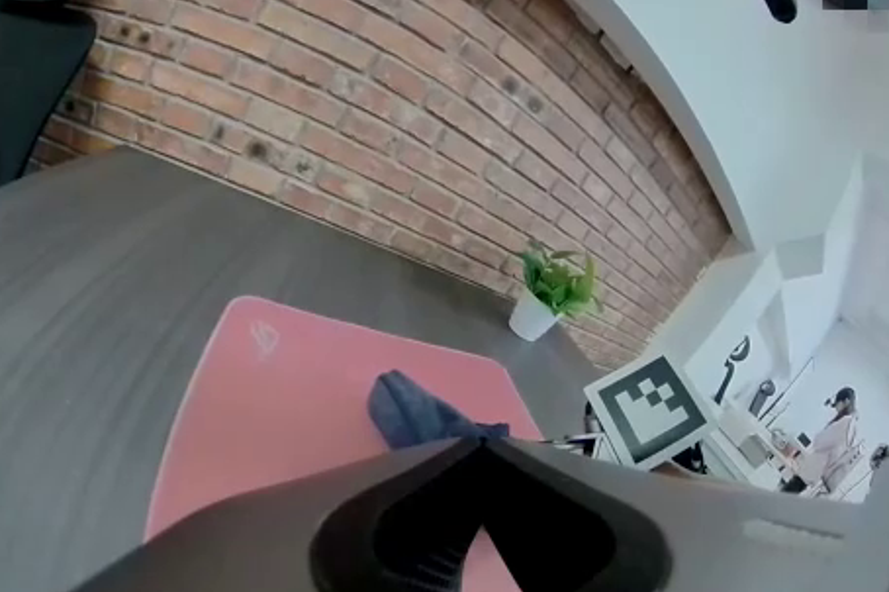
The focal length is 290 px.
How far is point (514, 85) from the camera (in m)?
0.542
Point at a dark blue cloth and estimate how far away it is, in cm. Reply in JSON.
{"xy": [408, 416], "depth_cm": 26.0}
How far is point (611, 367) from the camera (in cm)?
124.1
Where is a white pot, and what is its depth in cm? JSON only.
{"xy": [529, 322], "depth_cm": 63.3}
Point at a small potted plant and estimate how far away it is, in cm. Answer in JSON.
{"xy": [557, 287], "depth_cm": 63.3}
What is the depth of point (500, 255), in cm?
75.5
